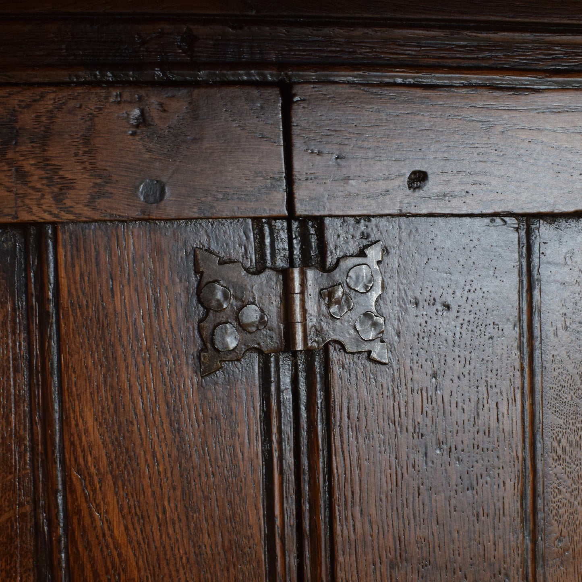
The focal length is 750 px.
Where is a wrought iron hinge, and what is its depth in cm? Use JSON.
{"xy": [289, 308], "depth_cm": 36.7}
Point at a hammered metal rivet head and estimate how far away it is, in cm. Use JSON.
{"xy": [337, 301], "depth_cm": 37.0}
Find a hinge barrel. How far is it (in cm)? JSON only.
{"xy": [296, 309], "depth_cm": 36.6}
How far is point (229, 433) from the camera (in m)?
0.369
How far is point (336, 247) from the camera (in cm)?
37.4
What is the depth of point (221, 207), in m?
0.365
